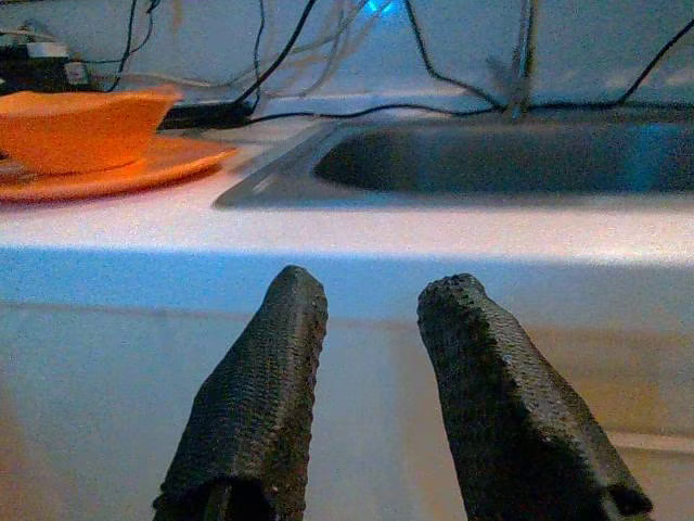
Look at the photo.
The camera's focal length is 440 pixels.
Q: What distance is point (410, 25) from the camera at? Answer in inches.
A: about 23.3 in
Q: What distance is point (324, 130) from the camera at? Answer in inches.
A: about 20.8 in
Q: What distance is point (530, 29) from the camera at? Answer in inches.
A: about 21.7 in
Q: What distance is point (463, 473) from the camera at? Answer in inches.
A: about 2.9 in
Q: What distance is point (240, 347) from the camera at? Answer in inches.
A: about 2.8 in
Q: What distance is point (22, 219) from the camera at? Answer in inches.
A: about 9.9 in
